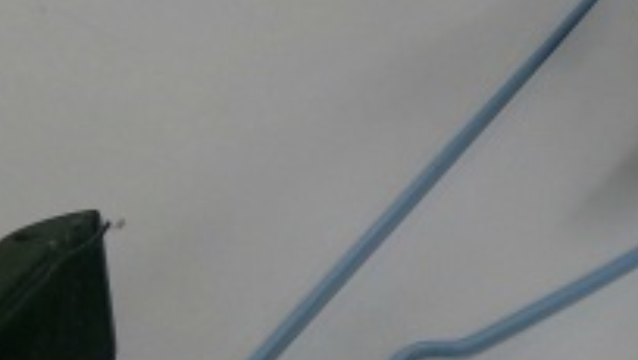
Which is at less depth: point (526, 64) or point (161, 242)?
Answer:
Point (161, 242)
i need the depth for point (348, 164)
Answer:
About 26.9 centimetres
What is the true 3D distance from point (161, 242) to point (411, 292)?
Answer:
About 9.1 centimetres
Range to point (361, 114)?
Answer:
About 28.8 centimetres
what's the real distance point (426, 205) to point (361, 114)
Answer:
About 5.5 centimetres
Could you tell me how far apart point (526, 64) and point (114, 255) really are?
Answer:
About 19.6 centimetres
Give me the depth of point (411, 292).
Answer:
About 22.9 centimetres
I want to know how far point (426, 205) is from the camera.
Answer:
About 25.5 centimetres
